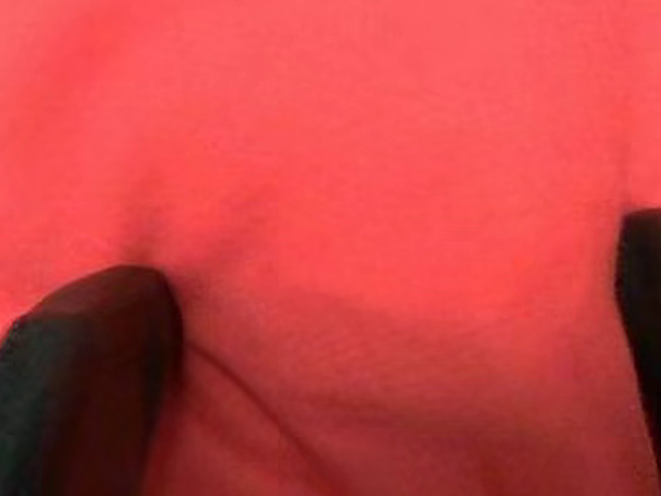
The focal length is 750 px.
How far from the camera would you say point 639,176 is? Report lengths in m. 0.094m
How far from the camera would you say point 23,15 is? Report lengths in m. 0.101m
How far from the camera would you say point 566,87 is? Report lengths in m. 0.088m
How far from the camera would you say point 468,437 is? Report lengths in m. 0.080m
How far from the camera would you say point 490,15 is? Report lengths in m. 0.086m
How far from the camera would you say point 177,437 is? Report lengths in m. 0.093m
